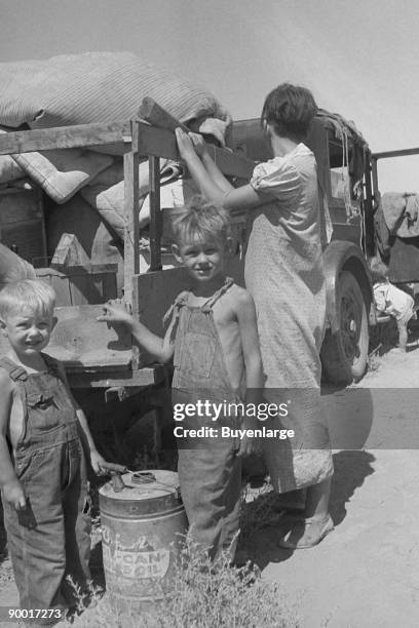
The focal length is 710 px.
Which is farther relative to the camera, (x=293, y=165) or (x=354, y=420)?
(x=354, y=420)

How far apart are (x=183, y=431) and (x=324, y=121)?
4066mm

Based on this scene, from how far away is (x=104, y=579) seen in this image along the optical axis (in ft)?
9.11

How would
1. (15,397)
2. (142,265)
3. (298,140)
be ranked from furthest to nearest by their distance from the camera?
(142,265) → (298,140) → (15,397)

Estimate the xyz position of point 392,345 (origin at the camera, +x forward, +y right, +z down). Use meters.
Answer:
(7.49, 1.93, 0.33)

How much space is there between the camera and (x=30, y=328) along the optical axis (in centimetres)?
233

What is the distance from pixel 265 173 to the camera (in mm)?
2688

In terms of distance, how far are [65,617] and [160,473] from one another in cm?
58

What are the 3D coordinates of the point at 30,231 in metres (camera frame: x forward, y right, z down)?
(4.10, -1.03, -0.48)

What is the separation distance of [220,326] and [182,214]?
1.37 feet

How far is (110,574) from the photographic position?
8.05 feet

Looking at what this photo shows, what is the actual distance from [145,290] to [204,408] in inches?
22.5

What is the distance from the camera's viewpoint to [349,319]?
5.98 meters

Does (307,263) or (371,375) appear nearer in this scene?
(307,263)

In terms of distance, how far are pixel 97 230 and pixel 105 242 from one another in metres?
0.09

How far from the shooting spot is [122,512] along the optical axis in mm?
2406

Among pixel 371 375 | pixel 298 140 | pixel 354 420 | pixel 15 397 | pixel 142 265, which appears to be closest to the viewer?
pixel 15 397

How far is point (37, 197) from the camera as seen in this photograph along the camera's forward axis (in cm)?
411

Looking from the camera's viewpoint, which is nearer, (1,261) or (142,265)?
(1,261)

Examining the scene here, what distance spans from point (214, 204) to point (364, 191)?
4.76 meters

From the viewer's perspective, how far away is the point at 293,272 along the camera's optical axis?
2.85 meters

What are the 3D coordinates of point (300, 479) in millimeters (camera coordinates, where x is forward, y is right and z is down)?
(2859, 365, 667)

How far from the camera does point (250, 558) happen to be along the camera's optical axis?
2863mm
